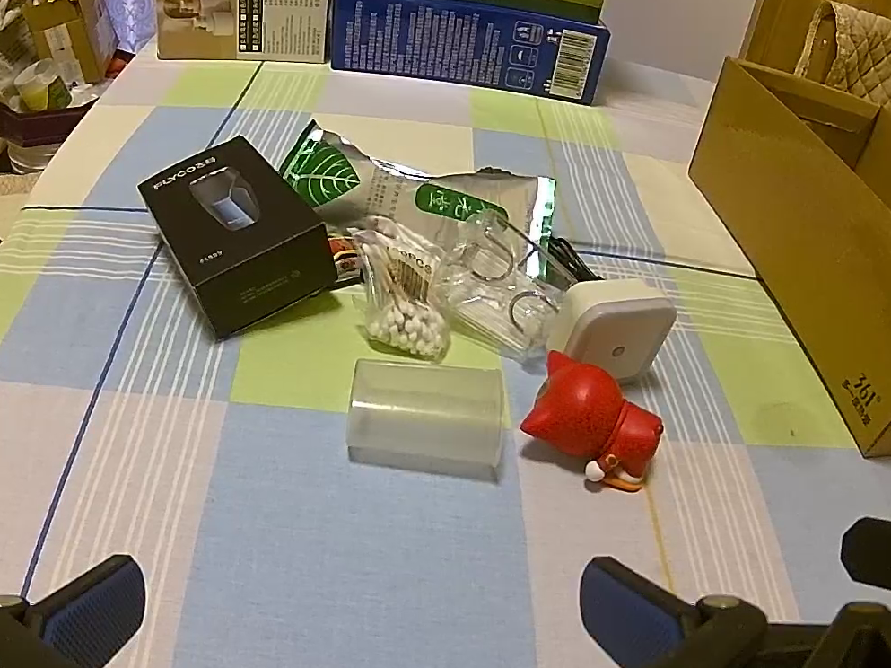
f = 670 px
the black box at pixel <249, 250> width across (millimeters): 79
shallower of the tan box at pixel <70, 26> and the black box at pixel <249, 250>: black box
camera range to the figurine (millimeters): 308
straight-line distance the figurine at pixel <584, 416> to the black box at pixel <249, 250> (millimeters): 190
